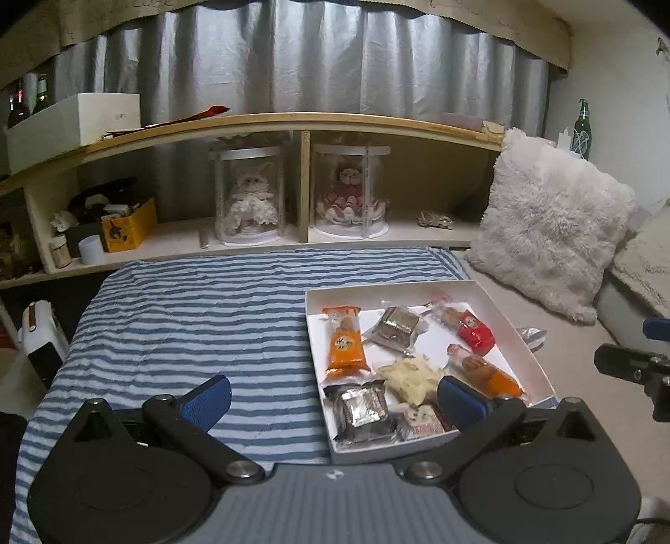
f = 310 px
Prompt: How far away from the viewer does the point at (x=235, y=488) sit, in cm? Just the number.
Response: 5.4

Prompt: How far does the camera sit from the point at (x=438, y=417), in cm? Just the number.
Response: 35.5

Prompt: Do you think the point at (x=115, y=363) or the point at (x=111, y=133) is closer to the camera?
Response: point at (x=115, y=363)

Prompt: Give me the range from the camera to the point at (x=241, y=55). (in cm) Just the number.
Response: 64.3

Prompt: What's the depth of the point at (x=385, y=324) in this frame, in cm? Just the number.
Response: 45.8

Prompt: What's the camera depth reading for the point at (x=480, y=164), in cm? Just the number.
Response: 89.0

